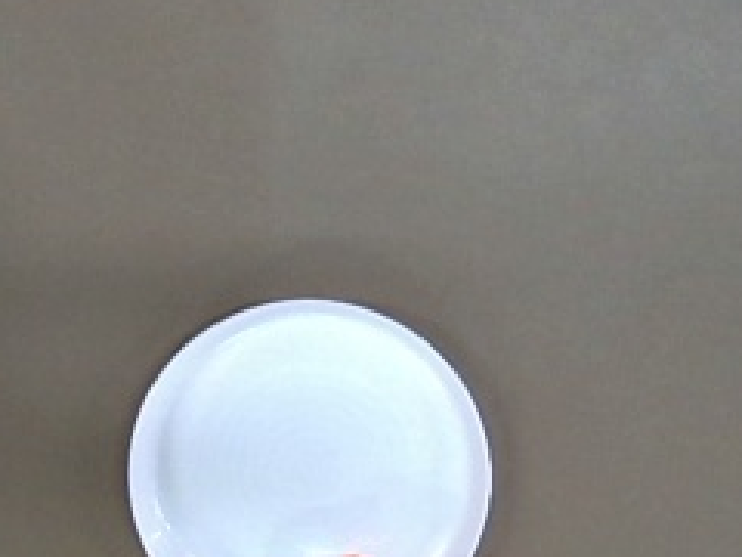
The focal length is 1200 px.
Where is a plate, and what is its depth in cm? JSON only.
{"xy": [304, 434], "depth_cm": 61.6}
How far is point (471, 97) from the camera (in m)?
0.599
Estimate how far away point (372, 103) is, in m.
0.602
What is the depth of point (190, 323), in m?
0.619
